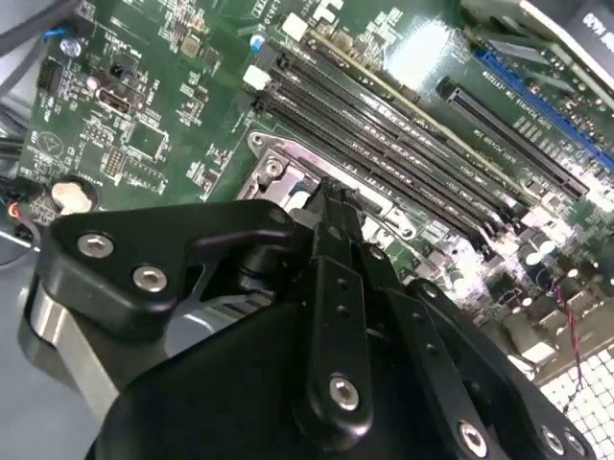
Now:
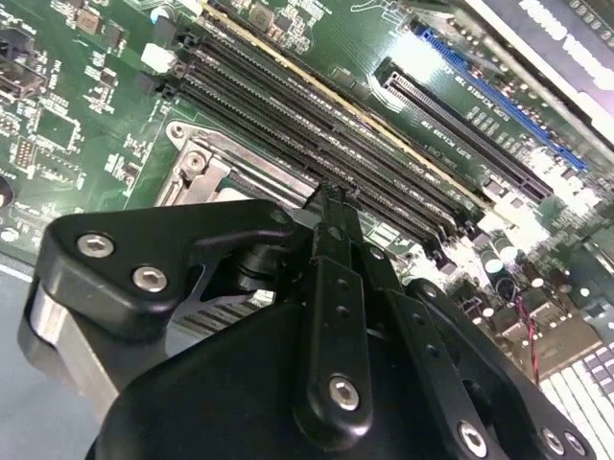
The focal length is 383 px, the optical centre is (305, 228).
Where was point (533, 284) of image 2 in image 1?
[569, 274]
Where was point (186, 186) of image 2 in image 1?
[262, 190]
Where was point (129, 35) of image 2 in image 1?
[224, 58]
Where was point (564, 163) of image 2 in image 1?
[598, 165]
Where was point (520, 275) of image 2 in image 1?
[554, 267]
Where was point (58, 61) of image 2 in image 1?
[157, 81]
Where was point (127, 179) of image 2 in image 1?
[205, 185]
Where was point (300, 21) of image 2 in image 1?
[375, 45]
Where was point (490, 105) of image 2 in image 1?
[535, 116]
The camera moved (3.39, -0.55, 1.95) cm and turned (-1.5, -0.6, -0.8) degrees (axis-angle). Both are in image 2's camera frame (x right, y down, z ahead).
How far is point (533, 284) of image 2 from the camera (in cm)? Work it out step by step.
In image 1: (569, 274)
Lens distortion: small
With the camera's turn undone = (569, 274) rotated by (1.5, 0.6, 0.8) degrees = (574, 268)
Shift in x = 574 − 533 = 41 px
Pixels from centre = 574 − 305 = 269 px
Depth = (focal length × move right − pixels from centre × move ahead) ÷ shift = (383 × 3.39 − 269 × 1.95) ÷ 41 = (1298.37 − 524.55) ÷ 41 = 773.82 ÷ 41 = 18.9 cm
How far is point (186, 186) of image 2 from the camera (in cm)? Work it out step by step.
In image 1: (262, 190)
Lens distortion: small
With the camera's turn undone = (262, 190) rotated by (1.5, 0.6, 0.8) degrees = (267, 179)
Shift in x = 267 − 186 = 81 px
Pixels from centre = 267 − 305 = -38 px
Depth = (focal length × move right − pixels from centre × move ahead) ÷ shift = (383 × 3.39 − (-38) × 1.95) ÷ 81 = (1298.37 − (-74.1)) ÷ 81 = 1372.47 ÷ 81 = 16.9 cm
